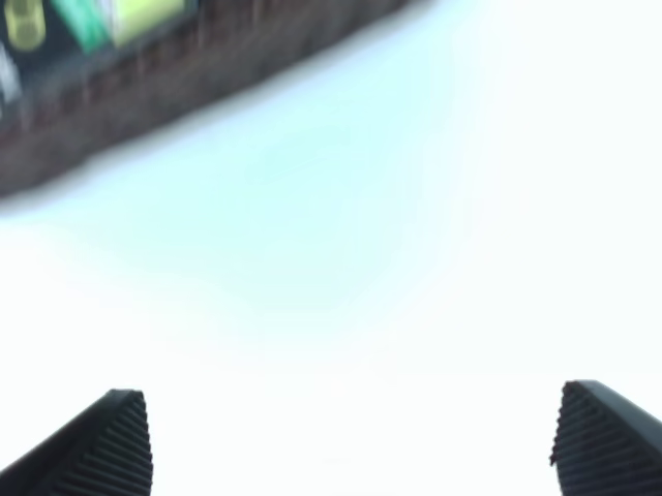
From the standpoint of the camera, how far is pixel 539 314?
0.281m

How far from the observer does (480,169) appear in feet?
0.931

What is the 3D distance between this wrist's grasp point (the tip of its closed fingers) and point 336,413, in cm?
16.1

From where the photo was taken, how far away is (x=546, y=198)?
0.930ft

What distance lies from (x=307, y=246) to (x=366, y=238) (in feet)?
0.089

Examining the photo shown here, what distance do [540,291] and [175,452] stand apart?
0.178m

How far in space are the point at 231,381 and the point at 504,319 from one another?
0.412 feet

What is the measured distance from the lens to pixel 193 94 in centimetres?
27.7

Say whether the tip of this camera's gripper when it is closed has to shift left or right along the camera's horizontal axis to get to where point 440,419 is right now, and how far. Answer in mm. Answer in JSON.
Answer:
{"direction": "right", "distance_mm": 43}

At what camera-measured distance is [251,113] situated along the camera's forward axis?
0.291 meters

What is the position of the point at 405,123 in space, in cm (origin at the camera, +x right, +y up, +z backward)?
(3.2, 5.9, -28.7)

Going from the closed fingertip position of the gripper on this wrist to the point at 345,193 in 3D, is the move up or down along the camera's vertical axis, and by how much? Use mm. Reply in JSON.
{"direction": "up", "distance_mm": 57}

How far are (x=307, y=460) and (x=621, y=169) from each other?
0.625ft

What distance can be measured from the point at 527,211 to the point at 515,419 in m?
0.092

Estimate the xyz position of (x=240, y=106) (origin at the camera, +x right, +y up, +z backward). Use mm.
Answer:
(-44, 67, -291)

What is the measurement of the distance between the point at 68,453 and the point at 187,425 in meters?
0.197

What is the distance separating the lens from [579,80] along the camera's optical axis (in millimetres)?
286

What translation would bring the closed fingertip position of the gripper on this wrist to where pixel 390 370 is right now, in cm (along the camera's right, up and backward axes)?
(2.1, -2.3, -15.7)

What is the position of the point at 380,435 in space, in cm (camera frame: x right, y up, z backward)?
(1.9, -8.1, -27.8)

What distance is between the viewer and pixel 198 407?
28.3cm

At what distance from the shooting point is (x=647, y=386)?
273 millimetres

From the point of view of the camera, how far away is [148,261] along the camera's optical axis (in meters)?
0.288
